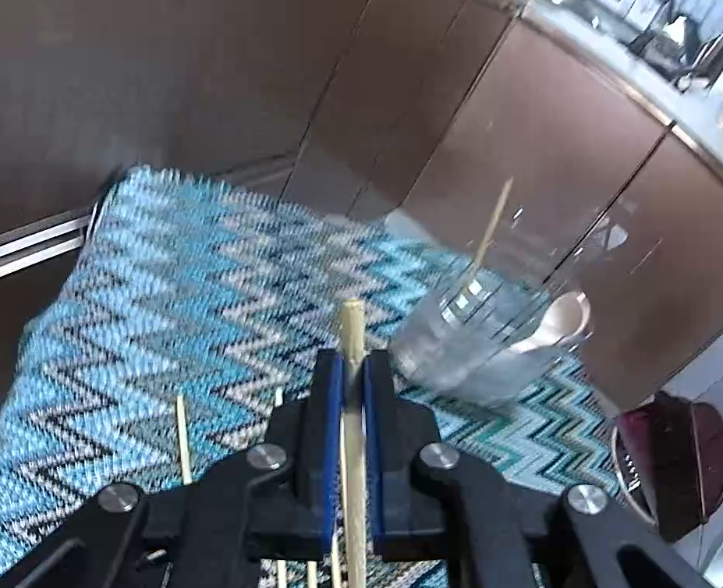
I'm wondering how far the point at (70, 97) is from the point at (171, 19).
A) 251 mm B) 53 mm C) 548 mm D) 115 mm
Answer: D) 115 mm
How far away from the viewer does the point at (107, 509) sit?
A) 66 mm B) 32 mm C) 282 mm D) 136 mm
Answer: A) 66 mm
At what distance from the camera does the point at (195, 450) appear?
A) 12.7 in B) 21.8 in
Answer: A) 12.7 in
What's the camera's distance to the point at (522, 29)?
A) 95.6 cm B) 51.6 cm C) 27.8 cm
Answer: A) 95.6 cm
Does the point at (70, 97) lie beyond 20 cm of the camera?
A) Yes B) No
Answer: A) Yes
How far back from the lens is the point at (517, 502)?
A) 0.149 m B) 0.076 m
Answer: B) 0.076 m
